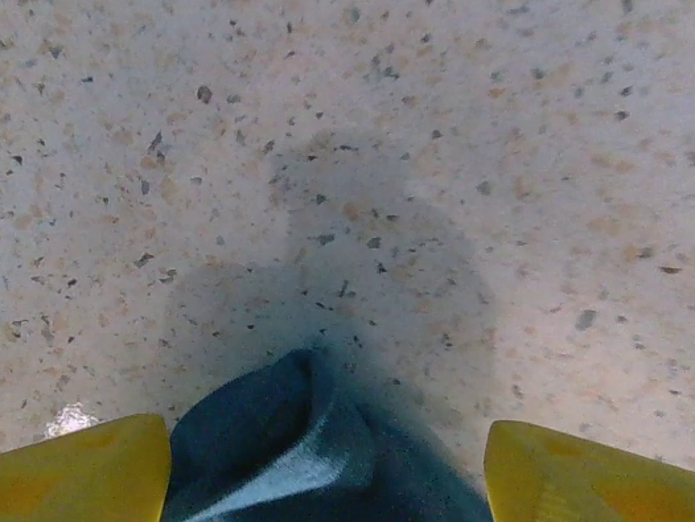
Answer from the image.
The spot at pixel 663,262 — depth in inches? 4.6
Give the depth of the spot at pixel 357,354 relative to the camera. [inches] 4.7
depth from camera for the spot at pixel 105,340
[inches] 4.6
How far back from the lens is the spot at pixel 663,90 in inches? 4.4
